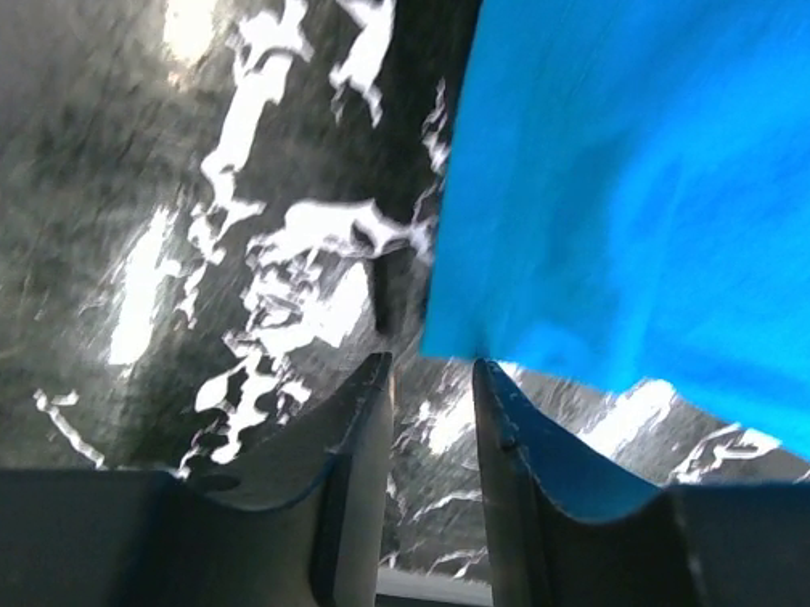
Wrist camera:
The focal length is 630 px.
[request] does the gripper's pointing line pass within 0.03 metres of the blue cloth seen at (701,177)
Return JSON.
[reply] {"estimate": false}
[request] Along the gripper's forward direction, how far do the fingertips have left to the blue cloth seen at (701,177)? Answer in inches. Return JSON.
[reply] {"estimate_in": 0.3}
